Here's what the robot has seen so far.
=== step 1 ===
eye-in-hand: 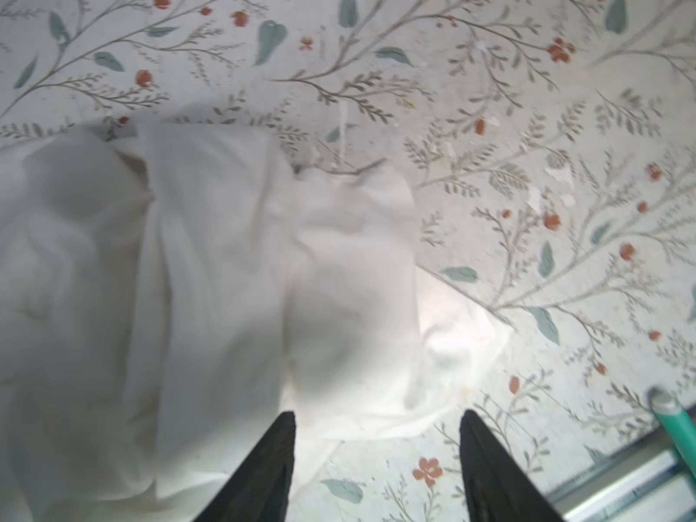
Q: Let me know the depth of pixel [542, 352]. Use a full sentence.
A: By my estimate, pixel [542, 352] is 19.0 centimetres from the camera.
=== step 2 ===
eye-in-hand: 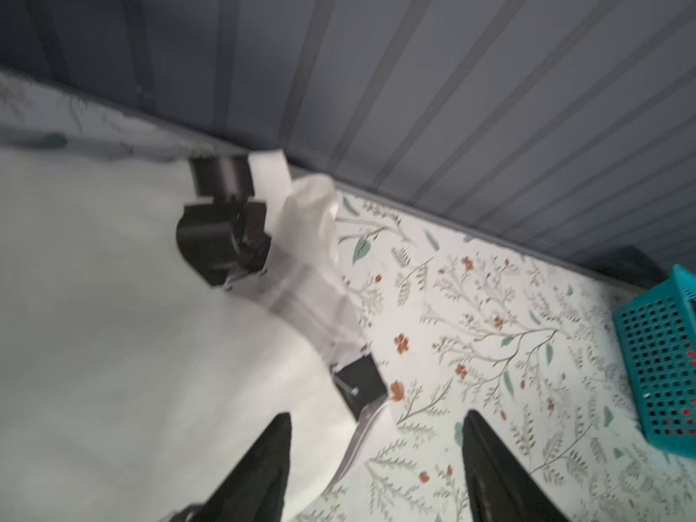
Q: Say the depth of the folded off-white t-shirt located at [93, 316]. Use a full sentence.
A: The camera is separated from the folded off-white t-shirt located at [93, 316] by 15.5 centimetres.
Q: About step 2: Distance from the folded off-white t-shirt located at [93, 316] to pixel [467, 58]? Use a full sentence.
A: Between pixel [467, 58] and the folded off-white t-shirt located at [93, 316], the distance is 28.7 centimetres.
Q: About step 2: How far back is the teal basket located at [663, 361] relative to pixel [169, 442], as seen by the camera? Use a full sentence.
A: The camera's distance to the teal basket located at [663, 361] is greater than its distance to pixel [169, 442] by 22.0 centimetres.
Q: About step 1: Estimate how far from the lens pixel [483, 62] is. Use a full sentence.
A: Along the camera's viewing axis, pixel [483, 62] is 20.0 centimetres out.
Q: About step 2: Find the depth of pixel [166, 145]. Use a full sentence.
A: The z-distance from the camera to pixel [166, 145] is 25.5 centimetres.
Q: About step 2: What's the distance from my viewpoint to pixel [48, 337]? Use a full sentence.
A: The depth of pixel [48, 337] is 14.6 centimetres.
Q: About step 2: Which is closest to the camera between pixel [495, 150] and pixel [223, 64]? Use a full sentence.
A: Depth-wise, of pixel [495, 150] and pixel [223, 64], the nearer is pixel [223, 64].
